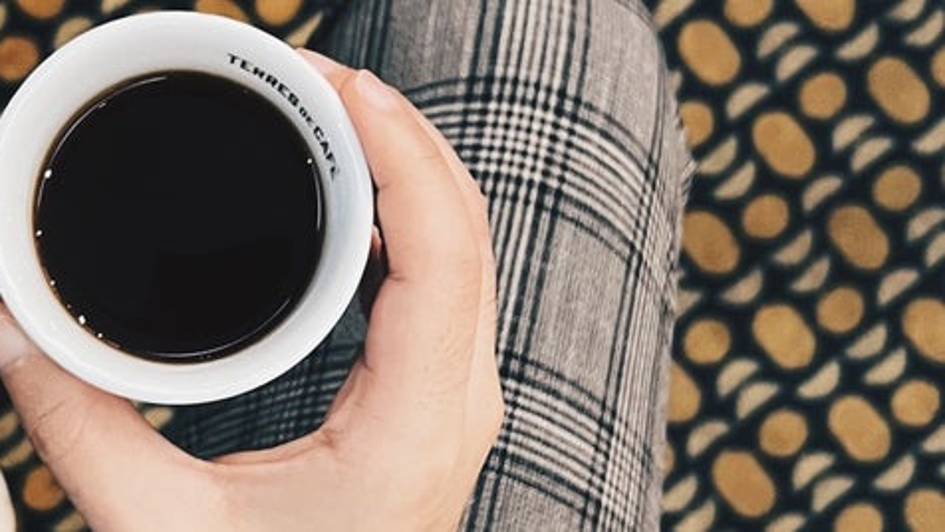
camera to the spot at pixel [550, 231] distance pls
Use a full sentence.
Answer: The spot at pixel [550, 231] appears at a camera distance of 0.556 m.
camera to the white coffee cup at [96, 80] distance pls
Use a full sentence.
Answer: The white coffee cup at [96, 80] appears at a camera distance of 0.436 m.
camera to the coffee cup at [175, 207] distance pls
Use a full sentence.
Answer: The coffee cup at [175, 207] appears at a camera distance of 0.459 m.
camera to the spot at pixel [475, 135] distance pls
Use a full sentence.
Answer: The spot at pixel [475, 135] appears at a camera distance of 0.556 m.
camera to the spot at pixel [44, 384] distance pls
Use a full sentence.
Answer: The spot at pixel [44, 384] appears at a camera distance of 0.447 m.
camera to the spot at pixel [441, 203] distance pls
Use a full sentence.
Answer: The spot at pixel [441, 203] appears at a camera distance of 0.444 m.
